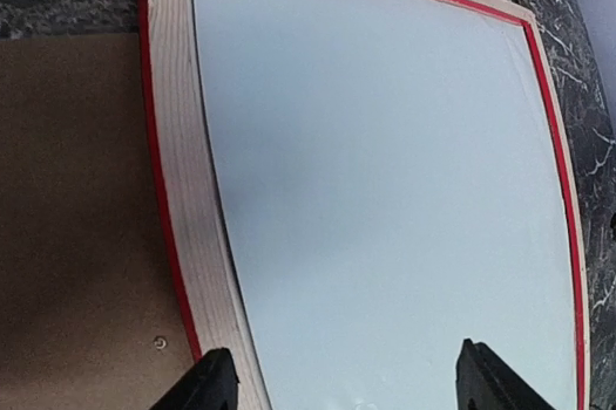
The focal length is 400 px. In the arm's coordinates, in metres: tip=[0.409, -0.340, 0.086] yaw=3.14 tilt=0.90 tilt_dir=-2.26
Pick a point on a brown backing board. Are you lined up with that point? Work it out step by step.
Brown backing board: pixel (73, 291)
Spot straight below the gripper: (237, 326)
Offset right in the picture: about -0.063 m
Offset up in the picture: about 0.014 m
Picture right, in the arm's axes = (cos(yaw), sin(yaw)) = (cos(3.14), sin(3.14)) = (-1.000, 0.002)
Picture up, in the arm's axes = (-sin(yaw), cos(yaw)) = (-0.002, -1.000)
Move = offset right * picture right + offset up * picture up = -0.063 * (-1.000, 0.002) + 0.014 * (-0.002, -1.000) = (0.063, -0.014) m
Target = tip + move = (0.409, -0.340) + (0.063, -0.014) = (0.472, -0.354) m
Length of the move = sqrt(0.063^2 + (-0.014)^2) = 0.065 m
Lined up (within 0.02 m)? 0.065 >= 0.02, so no
